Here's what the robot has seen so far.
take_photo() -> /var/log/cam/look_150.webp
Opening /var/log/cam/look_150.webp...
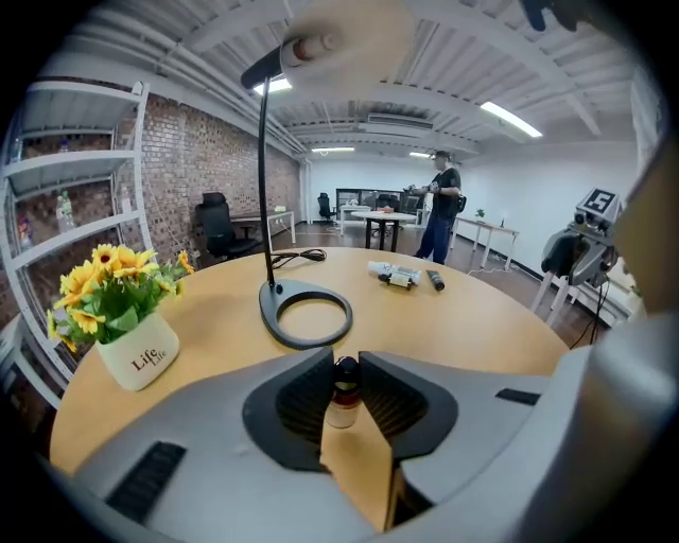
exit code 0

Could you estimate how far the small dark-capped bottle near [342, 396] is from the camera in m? 0.10 meters
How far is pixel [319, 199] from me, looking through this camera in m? 5.56 meters
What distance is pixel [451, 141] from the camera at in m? 3.27 meters
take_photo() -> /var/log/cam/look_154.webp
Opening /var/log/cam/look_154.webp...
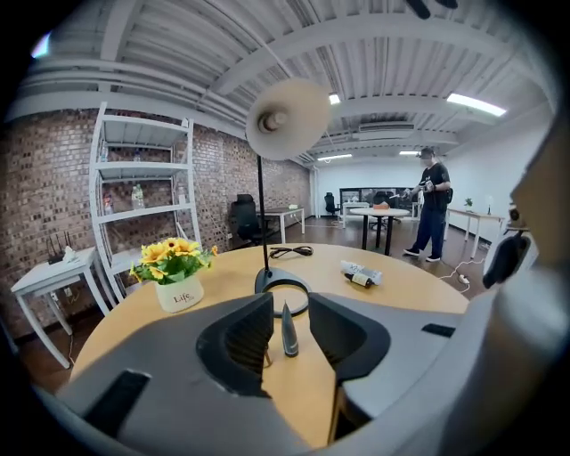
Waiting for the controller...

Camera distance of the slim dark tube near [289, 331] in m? 0.15 meters
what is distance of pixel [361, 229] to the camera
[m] 3.88 meters
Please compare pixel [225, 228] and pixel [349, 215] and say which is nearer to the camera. Pixel [225, 228]
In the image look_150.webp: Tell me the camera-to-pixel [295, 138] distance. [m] 3.64 meters
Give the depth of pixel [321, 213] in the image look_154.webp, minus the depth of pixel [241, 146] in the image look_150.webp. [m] 3.99 meters
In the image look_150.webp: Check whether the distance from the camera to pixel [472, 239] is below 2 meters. No
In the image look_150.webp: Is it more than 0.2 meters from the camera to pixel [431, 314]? Yes
